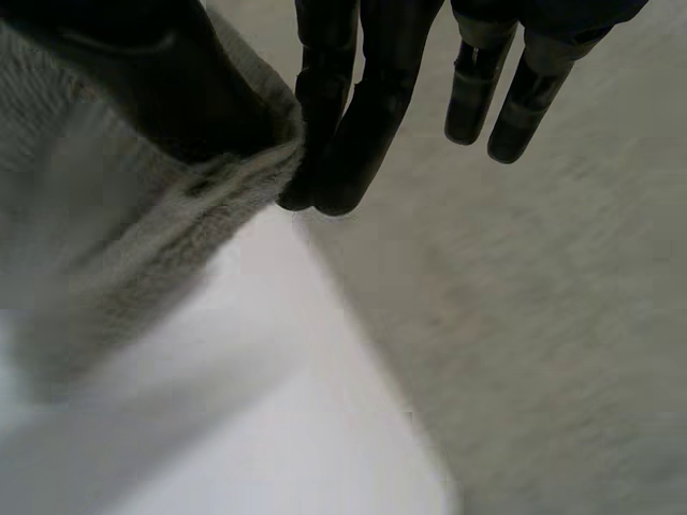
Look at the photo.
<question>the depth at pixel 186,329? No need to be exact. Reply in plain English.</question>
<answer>That's 40 centimeters.</answer>
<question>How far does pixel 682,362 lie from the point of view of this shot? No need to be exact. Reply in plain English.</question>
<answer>Its depth is about 51 centimeters.</answer>
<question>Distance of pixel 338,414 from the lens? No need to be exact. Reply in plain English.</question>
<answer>51 centimeters.</answer>
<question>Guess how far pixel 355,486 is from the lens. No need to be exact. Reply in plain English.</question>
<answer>Looks like 46 centimeters.</answer>
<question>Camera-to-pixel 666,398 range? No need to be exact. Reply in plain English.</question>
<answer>Somewhere near 52 centimeters.</answer>
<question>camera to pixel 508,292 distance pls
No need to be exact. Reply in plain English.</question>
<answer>Close to 58 centimeters.</answer>
